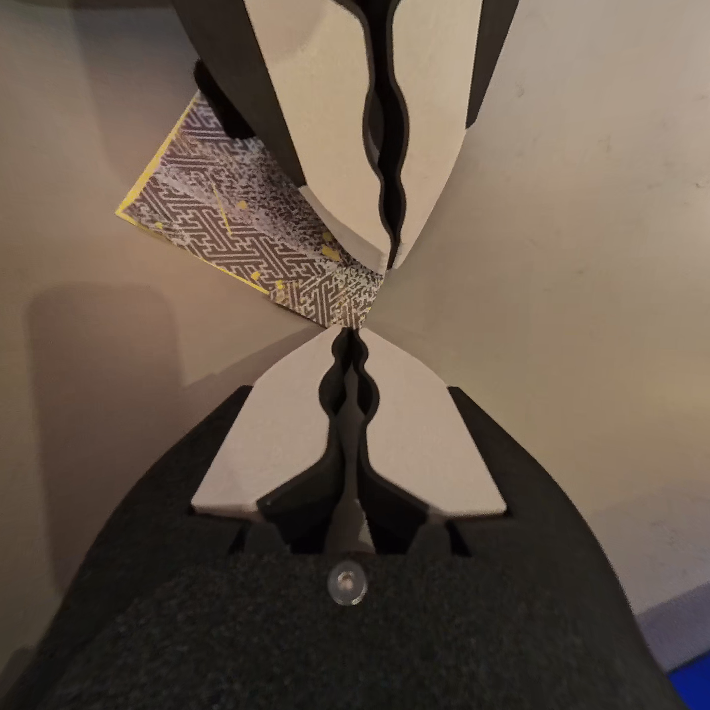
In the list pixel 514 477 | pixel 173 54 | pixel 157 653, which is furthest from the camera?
pixel 173 54

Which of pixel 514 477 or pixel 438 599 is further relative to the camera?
pixel 514 477

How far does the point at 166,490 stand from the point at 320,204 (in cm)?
9.3

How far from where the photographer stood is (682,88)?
19.7 centimetres

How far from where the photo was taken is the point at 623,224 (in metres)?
0.180

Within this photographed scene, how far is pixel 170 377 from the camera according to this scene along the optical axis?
13.0 cm

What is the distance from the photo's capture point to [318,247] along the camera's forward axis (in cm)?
14.7

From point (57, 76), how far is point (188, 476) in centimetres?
17.5

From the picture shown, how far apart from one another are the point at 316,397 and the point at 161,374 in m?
0.079

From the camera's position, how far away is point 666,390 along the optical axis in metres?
0.176

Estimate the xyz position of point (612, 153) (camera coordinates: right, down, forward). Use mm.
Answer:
(142, -112, 183)

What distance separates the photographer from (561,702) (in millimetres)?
39

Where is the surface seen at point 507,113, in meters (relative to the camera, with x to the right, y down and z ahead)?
(0.079, -0.126, 0.172)

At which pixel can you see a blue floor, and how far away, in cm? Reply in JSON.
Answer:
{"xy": [708, 678], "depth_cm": 15.3}

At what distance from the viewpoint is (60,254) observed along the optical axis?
0.414 feet

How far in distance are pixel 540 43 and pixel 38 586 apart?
0.339 meters

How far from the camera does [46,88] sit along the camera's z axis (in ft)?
0.427

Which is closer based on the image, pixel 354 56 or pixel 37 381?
pixel 354 56

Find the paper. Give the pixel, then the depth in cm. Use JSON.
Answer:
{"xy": [232, 223], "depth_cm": 14.0}
